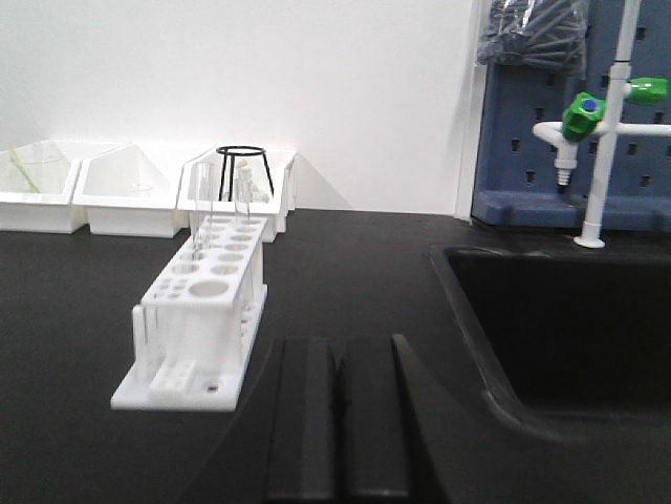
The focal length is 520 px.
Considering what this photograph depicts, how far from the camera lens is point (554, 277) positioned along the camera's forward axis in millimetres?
815

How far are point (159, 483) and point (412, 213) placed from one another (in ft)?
2.439

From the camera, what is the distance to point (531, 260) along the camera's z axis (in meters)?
0.810

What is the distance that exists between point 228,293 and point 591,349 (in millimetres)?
675

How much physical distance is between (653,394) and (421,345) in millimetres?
564

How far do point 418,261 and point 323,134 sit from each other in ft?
1.145

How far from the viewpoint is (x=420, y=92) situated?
0.956 meters

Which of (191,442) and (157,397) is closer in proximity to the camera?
(191,442)

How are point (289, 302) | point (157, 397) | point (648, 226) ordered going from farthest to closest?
point (648, 226)
point (289, 302)
point (157, 397)

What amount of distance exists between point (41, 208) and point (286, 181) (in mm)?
380

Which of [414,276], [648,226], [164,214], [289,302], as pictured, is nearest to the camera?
[289,302]

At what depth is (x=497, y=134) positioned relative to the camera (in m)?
0.944

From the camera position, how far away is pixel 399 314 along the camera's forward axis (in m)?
0.602

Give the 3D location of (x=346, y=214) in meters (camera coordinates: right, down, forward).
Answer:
(0.021, -0.040, 0.989)

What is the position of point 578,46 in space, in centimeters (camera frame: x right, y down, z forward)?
(38.8, -30.2, 84.0)

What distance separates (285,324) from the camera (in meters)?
0.570

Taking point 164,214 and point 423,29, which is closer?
point 164,214

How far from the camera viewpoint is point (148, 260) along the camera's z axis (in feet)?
2.382

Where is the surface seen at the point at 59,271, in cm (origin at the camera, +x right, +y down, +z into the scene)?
(-35.9, 4.6, 68.4)

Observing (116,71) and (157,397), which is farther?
(116,71)

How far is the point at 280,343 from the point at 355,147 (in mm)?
898

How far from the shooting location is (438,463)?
7.2cm

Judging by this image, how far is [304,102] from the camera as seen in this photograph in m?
0.966
